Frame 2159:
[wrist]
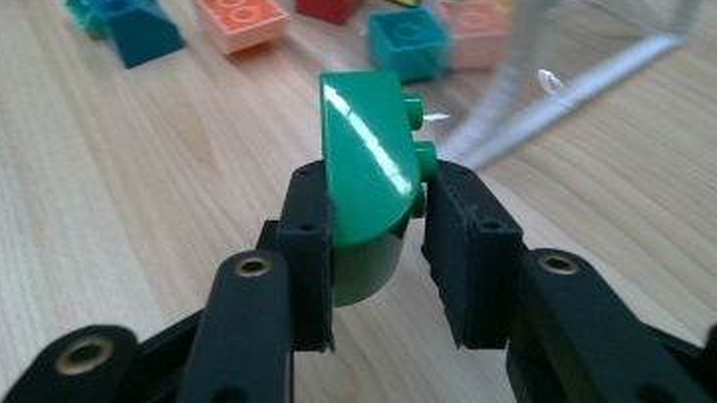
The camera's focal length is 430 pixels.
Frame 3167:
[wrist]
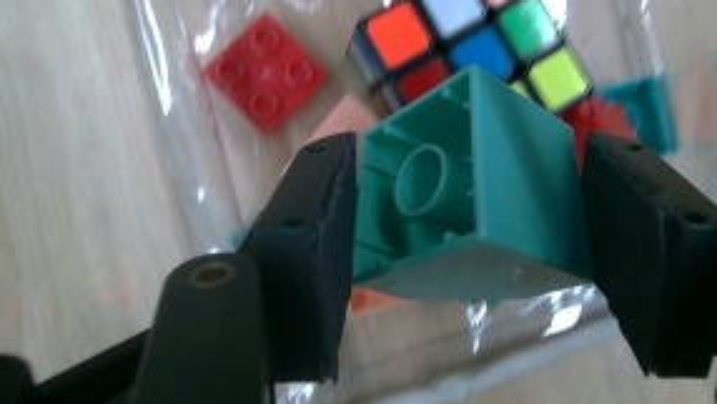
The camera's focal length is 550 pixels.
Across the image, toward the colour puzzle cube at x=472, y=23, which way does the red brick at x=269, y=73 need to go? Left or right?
right
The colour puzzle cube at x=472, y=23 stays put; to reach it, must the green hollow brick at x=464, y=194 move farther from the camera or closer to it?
farther
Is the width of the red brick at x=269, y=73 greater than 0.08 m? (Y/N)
N
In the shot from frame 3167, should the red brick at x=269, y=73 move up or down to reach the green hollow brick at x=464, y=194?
down
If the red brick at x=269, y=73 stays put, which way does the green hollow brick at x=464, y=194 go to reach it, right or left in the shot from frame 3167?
left
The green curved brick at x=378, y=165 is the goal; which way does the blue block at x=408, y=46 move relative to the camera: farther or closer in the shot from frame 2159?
closer
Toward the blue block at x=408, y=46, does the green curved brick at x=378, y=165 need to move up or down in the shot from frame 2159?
up
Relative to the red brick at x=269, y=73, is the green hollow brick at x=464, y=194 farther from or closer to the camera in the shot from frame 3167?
closer
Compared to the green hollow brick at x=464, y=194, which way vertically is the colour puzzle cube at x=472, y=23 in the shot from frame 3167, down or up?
up
